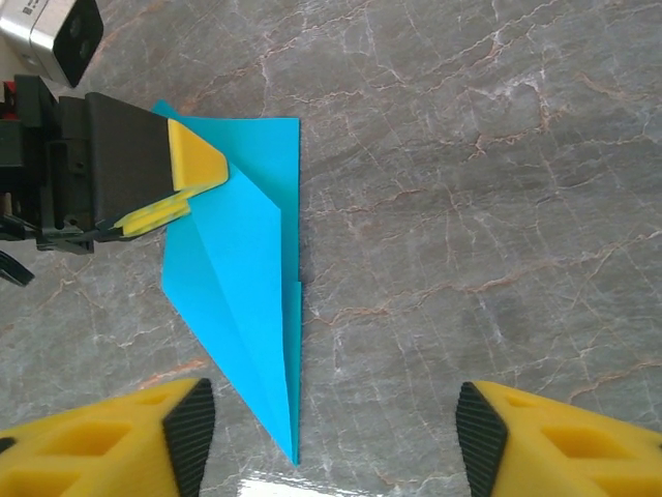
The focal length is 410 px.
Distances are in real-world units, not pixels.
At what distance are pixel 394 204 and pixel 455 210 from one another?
3.1 centimetres

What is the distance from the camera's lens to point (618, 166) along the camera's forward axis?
6.99 inches

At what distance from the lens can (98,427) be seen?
0.07m

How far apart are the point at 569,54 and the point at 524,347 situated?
0.14 meters

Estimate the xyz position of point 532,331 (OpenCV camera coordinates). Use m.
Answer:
(0.087, 0.038, 0.178)

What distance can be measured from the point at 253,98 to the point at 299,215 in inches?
3.39

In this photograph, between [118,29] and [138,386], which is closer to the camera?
[138,386]

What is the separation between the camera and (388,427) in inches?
7.55

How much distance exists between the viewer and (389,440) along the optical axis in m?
0.19

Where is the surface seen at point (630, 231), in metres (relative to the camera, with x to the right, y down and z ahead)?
(0.127, -0.006, 0.172)

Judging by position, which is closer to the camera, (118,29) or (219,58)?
(219,58)

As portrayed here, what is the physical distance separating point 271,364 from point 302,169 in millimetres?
109

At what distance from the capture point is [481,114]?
0.20 m

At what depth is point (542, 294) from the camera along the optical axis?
17.9 cm

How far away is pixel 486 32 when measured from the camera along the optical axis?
0.688 ft

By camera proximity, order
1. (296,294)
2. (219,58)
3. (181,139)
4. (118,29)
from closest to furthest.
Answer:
(181,139) → (296,294) → (219,58) → (118,29)

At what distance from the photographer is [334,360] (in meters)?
0.21
